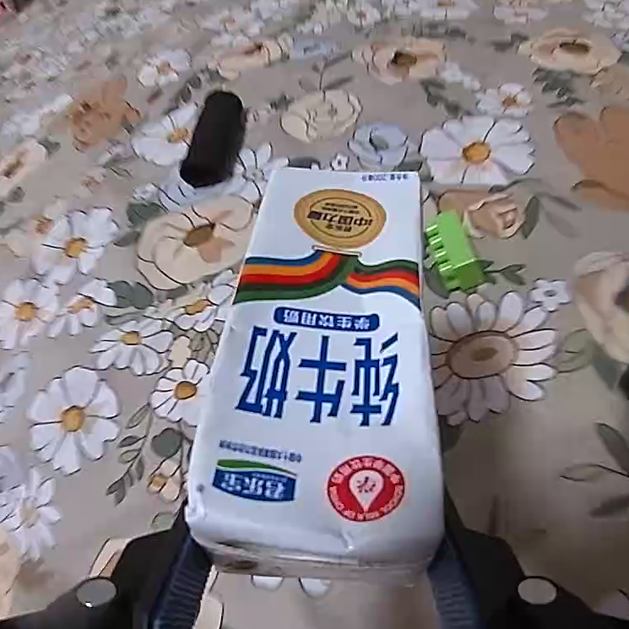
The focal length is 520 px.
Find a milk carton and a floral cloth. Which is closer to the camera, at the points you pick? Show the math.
Milk carton: pixel (314, 462), depth ≈ 9.7 cm
Floral cloth: pixel (0, 298), depth ≈ 35.8 cm
Compare the depths: 9.7 < 35.8
Closer: milk carton
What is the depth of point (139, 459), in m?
0.27
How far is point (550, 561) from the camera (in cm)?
19.8
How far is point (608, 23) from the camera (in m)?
0.39
